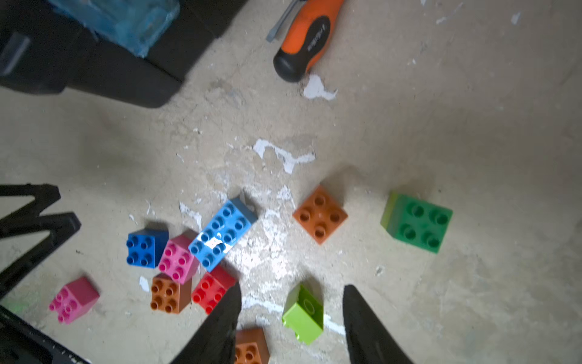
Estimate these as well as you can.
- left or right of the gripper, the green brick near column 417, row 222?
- That's right.
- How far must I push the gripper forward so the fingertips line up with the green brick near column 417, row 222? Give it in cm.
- 5.8 cm more.
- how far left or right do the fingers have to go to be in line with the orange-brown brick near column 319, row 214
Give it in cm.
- I'd say 2.2 cm to the right.
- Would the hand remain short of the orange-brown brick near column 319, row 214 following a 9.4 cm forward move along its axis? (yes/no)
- No
